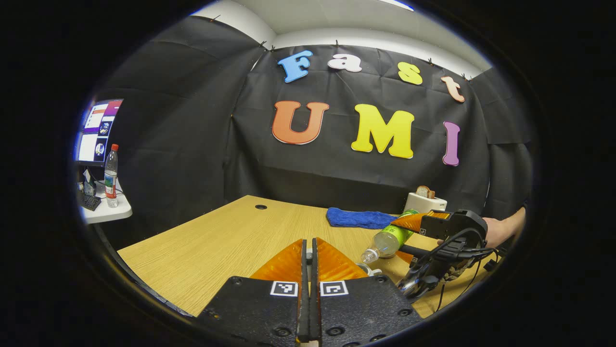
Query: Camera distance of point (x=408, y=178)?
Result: approx. 0.670 m
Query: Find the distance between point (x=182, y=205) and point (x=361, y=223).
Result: approx. 0.824 m
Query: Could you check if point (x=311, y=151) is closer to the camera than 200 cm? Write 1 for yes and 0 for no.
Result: 1
